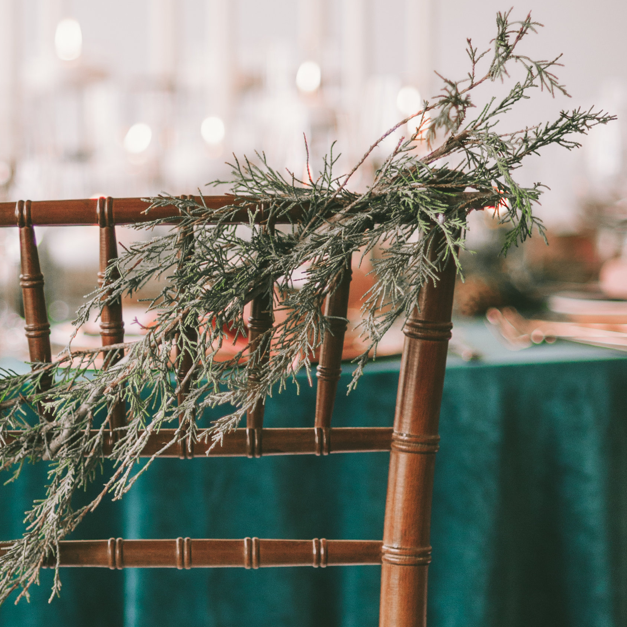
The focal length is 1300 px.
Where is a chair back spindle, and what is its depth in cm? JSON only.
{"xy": [109, 304], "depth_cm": 84.2}
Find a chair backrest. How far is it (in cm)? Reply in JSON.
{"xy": [207, 553], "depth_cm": 88.8}
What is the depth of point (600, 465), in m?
1.16
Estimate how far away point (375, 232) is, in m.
0.80
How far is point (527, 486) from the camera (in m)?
1.19
